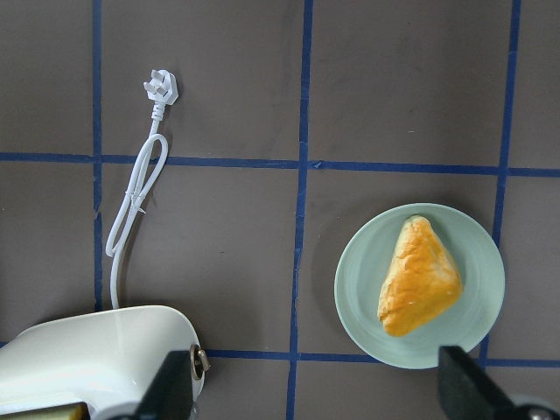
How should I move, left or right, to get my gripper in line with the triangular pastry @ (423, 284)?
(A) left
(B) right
B

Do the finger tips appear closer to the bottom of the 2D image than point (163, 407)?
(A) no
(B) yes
A

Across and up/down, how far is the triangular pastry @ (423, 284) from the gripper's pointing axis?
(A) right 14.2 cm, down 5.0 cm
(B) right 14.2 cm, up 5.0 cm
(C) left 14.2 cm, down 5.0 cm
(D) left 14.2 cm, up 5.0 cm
A

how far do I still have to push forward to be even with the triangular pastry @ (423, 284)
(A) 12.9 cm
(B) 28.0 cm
B

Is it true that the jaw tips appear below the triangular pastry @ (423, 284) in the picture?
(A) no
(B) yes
B

